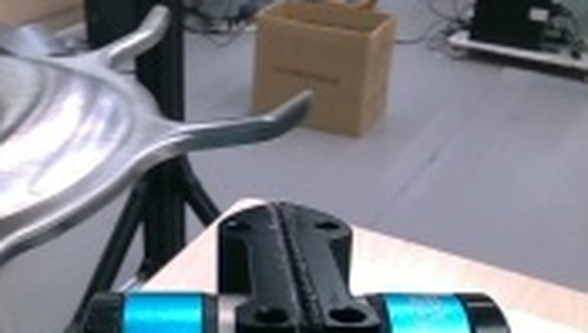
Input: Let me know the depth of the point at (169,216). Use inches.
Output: That's 64.9 in.
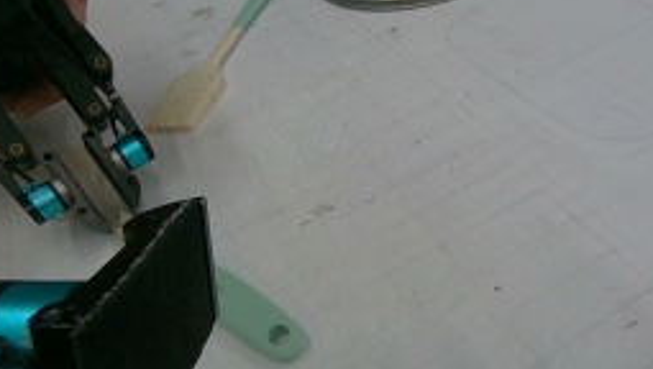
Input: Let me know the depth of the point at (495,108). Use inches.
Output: That's 10.3 in.
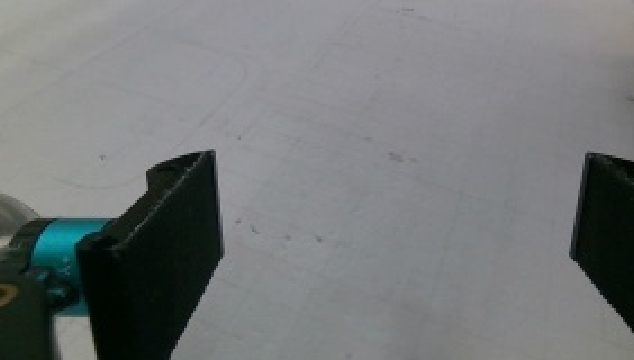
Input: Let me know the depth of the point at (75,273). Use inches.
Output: That's 3.0 in.
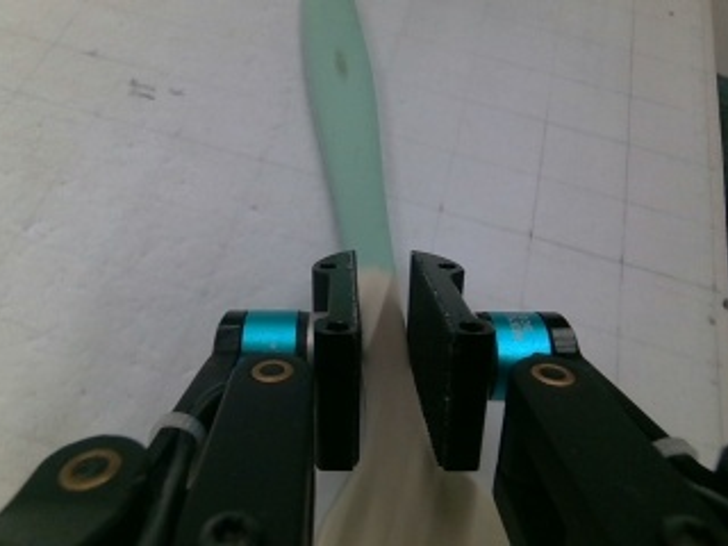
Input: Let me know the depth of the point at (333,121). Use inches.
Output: That's 5.4 in.
